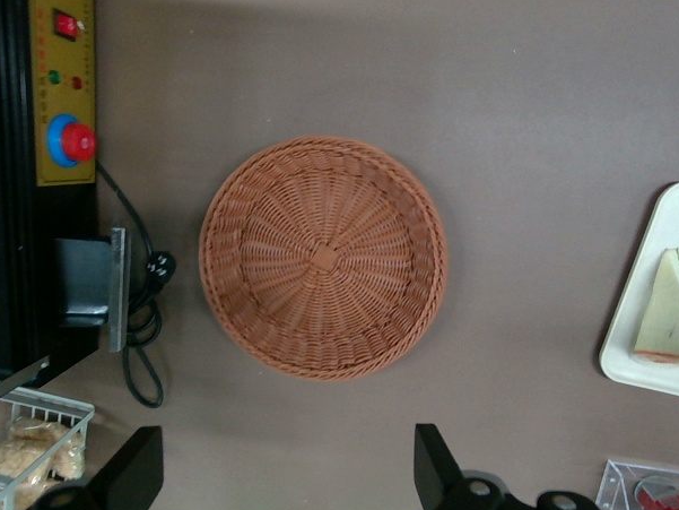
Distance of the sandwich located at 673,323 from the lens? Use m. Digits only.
0.493
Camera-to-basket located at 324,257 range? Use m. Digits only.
0.551
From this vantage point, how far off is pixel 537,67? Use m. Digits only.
0.499
